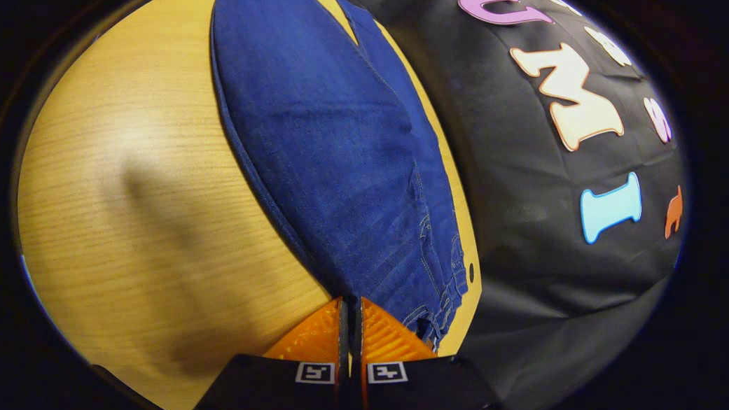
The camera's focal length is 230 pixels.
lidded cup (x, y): Lidded cup not found
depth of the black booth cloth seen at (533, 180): 477 mm
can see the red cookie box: No
